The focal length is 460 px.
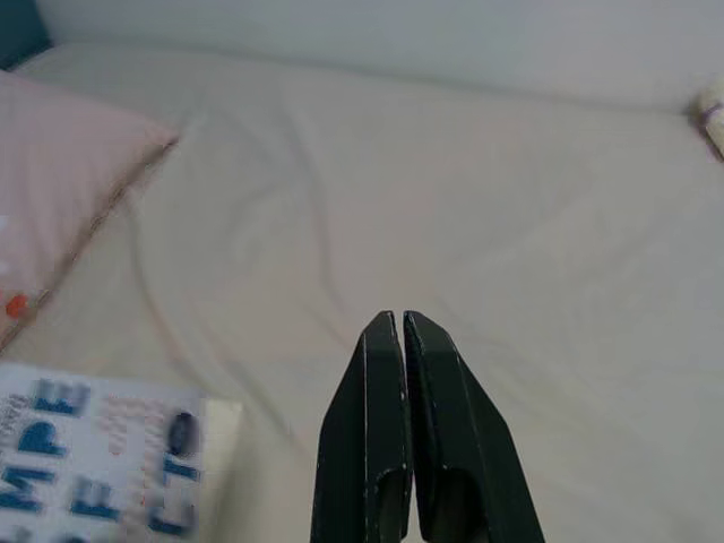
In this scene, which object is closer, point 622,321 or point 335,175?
point 622,321

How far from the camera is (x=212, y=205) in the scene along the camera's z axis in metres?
0.58

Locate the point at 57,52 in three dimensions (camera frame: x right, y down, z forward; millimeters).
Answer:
(-550, -393, 837)

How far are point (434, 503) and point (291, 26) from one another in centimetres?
90.8

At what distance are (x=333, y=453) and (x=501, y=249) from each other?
20.77 inches

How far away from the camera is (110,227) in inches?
21.39

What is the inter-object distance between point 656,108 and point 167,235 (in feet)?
2.88

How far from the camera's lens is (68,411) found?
1.205 feet

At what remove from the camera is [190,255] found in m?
0.52

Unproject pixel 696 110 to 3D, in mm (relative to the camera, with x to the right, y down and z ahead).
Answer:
(612, -292, 845)

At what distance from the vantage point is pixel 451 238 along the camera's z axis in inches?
22.43

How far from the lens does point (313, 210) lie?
1.911 ft

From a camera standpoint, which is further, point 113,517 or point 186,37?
point 186,37

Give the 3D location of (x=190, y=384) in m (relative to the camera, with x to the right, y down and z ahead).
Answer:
(-0.154, 0.103, 0.417)

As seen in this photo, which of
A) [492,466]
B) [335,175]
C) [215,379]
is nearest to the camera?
[492,466]

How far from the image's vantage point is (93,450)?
35.3cm

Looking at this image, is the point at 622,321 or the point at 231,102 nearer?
the point at 622,321

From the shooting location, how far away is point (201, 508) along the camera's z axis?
1.132 feet

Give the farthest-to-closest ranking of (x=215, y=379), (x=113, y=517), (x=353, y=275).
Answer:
1. (x=353, y=275)
2. (x=215, y=379)
3. (x=113, y=517)

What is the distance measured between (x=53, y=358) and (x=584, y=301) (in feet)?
1.78

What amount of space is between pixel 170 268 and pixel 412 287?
0.27 m

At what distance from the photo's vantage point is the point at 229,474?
0.36 meters

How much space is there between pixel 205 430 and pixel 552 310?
36.8cm
